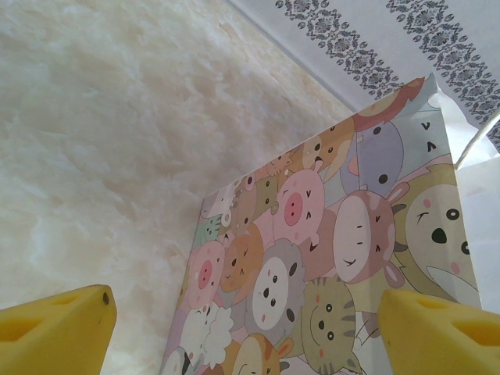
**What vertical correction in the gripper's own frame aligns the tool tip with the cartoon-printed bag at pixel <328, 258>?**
Down by 4.7 cm.

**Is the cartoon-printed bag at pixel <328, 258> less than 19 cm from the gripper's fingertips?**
Yep.

